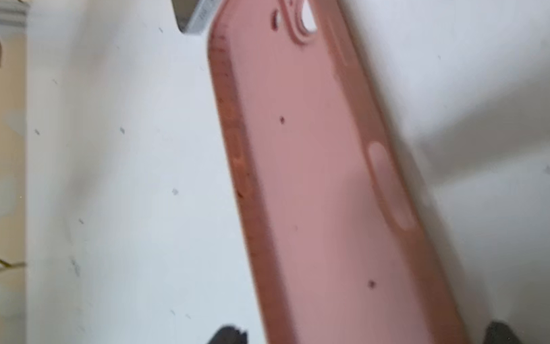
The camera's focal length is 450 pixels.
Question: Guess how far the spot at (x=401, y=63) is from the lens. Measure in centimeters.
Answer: 11.5 centimetres

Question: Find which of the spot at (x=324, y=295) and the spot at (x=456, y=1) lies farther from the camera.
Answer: the spot at (x=324, y=295)

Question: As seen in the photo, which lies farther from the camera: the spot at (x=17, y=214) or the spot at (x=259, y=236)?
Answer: the spot at (x=17, y=214)

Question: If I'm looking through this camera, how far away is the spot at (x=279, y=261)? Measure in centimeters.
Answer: 17.2 centimetres

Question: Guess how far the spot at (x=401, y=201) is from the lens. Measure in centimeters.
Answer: 11.5 centimetres

